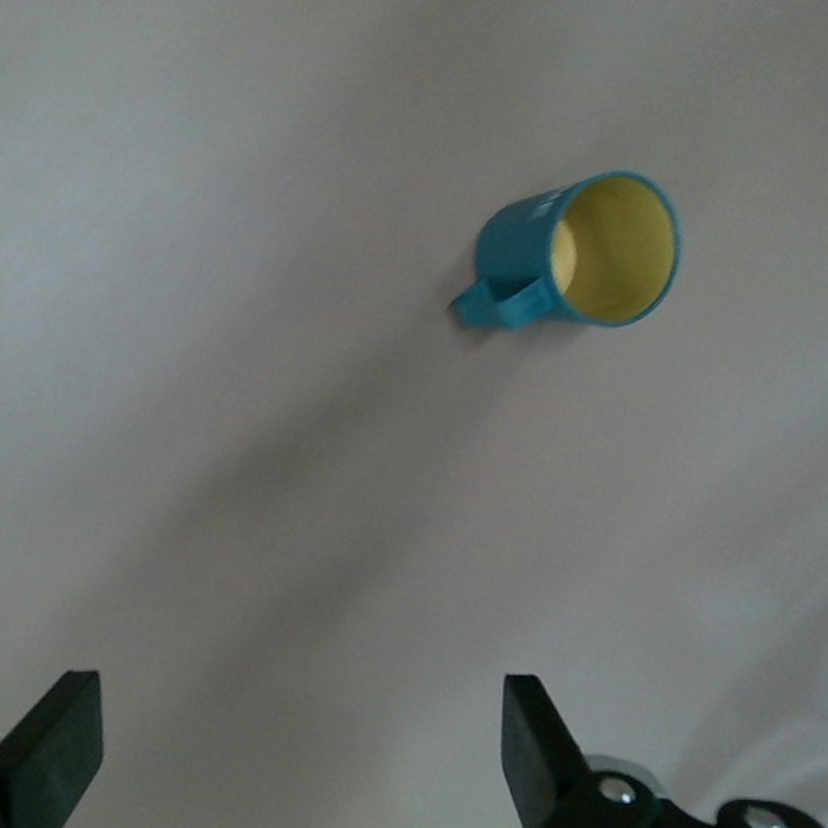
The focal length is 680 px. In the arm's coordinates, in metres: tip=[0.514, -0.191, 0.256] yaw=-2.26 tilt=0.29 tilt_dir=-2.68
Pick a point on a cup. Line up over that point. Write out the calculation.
Cup: at (584, 250)
Going straight down, the gripper lands at: (214, 451)
Error right in the image ≈ 0.237 m
Error up in the image ≈ 0.115 m
Image right, in the arm's axes = (cos(yaw), sin(yaw)) = (cos(-2.26), sin(-2.26)) = (-0.636, -0.772)
Image up, in the arm's axes = (-sin(yaw), cos(yaw)) = (0.772, -0.636)
Move = error right * image right + error up * image up = 0.237 * (-0.636, -0.772) + 0.115 * (0.772, -0.636) = (-0.062, -0.256) m
New position = tip + move = (0.514, -0.191) + (-0.062, -0.256) = (0.452, -0.447) m
Distance to move = sqrt((-0.062)^2 + (-0.256)^2) = 0.263 m
Already lined up (within 0.02 m)? 0.263 >= 0.02, so no
